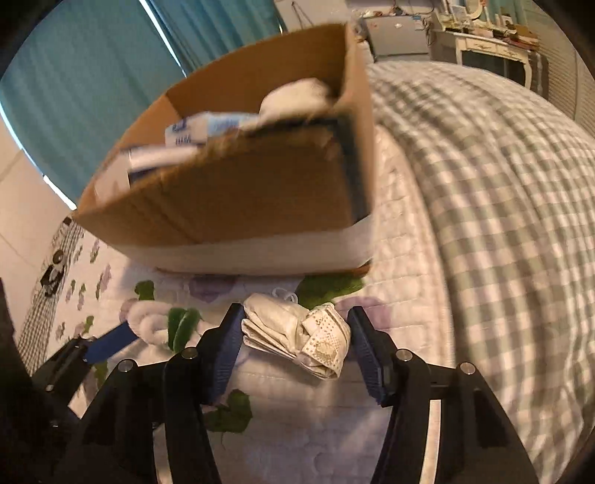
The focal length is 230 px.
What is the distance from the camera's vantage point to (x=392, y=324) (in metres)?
0.11

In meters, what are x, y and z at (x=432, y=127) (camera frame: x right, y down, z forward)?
(0.117, -0.106, 0.152)

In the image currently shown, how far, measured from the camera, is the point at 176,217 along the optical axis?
0.283 ft

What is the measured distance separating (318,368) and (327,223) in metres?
0.07

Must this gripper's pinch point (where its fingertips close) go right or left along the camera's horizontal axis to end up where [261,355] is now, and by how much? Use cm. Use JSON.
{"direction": "left", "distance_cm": 2.3}

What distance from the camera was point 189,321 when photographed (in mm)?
127

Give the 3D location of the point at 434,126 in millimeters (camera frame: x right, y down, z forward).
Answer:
(119, -108, 151)

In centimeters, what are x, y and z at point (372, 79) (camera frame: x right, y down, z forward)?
(10.7, -24.2, 24.6)

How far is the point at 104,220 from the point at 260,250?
9.6cm

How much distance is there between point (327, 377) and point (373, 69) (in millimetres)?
428

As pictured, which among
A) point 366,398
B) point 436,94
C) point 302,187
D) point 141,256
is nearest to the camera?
point 302,187

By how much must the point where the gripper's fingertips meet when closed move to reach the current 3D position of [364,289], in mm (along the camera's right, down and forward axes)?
(38, -14, 0)

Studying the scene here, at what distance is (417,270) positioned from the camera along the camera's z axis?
4.71 inches

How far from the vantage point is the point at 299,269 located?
125 mm

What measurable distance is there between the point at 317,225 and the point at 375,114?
0.20 meters

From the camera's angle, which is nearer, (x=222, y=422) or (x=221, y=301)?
(x=222, y=422)

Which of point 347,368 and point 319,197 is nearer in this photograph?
point 319,197

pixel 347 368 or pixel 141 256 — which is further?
pixel 141 256

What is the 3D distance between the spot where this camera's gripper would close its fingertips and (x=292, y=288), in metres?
0.02

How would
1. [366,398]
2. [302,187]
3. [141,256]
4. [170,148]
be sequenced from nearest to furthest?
[302,187]
[366,398]
[170,148]
[141,256]

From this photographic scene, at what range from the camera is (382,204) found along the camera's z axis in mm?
152

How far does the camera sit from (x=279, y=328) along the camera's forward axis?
102mm

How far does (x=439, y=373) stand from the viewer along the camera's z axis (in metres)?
0.06

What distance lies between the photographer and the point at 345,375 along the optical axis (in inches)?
4.26

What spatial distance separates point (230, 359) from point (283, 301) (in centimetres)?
4.1

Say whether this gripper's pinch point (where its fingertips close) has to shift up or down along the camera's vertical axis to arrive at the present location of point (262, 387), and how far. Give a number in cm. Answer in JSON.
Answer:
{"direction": "down", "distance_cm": 4.4}
